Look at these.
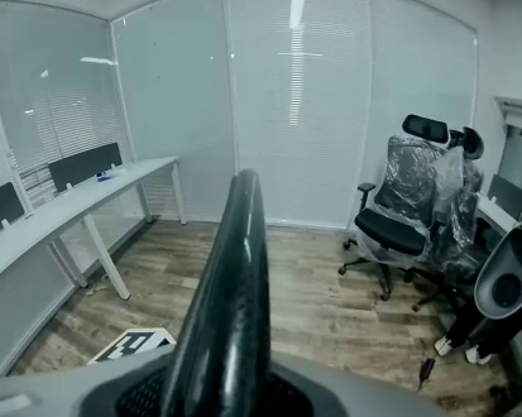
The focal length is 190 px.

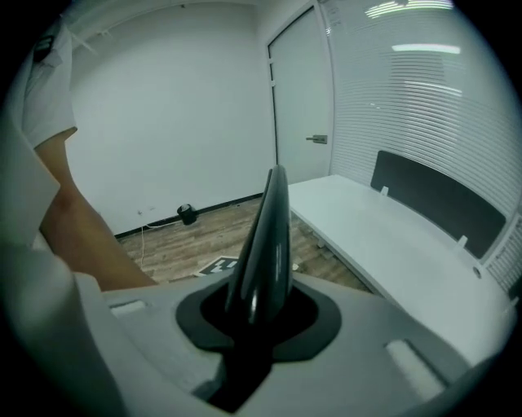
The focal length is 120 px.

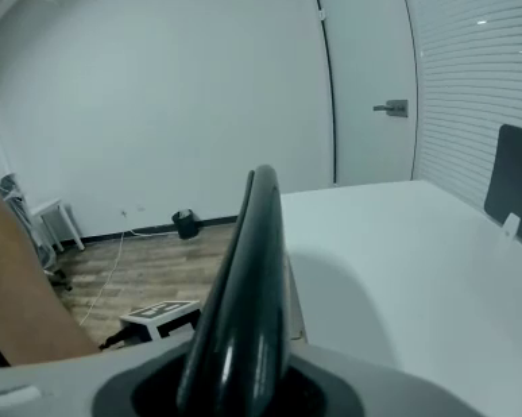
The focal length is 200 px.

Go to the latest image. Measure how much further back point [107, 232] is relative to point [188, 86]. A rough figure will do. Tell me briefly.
0.5 m behind.

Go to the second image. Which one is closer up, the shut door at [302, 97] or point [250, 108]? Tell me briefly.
Should be the shut door at [302, 97].

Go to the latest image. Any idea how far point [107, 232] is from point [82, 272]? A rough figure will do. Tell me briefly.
~0.6 m

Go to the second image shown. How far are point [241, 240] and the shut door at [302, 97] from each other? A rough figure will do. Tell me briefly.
Close to 1.6 m.

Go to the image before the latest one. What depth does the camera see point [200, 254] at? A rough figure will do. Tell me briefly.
I'd estimate 1.2 m.

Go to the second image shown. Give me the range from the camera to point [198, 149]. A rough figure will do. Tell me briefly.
Around 1.4 m.

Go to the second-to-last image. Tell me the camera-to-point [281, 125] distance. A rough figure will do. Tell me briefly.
It's 1.4 m away.

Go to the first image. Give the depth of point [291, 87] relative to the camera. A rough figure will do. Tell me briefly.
1.5 m.

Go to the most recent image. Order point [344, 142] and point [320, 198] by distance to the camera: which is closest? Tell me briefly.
The nearer one is point [320, 198].

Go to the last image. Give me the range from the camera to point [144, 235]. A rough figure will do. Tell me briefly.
Maybe 2.1 m.

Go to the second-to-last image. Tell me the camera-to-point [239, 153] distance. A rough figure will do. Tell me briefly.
1.6 m from the camera.

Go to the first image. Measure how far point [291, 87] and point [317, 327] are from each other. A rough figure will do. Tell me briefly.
It comes to 1.8 m.

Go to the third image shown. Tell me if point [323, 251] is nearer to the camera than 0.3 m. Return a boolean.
false

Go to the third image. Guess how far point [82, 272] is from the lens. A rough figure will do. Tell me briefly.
That's 1.5 m.

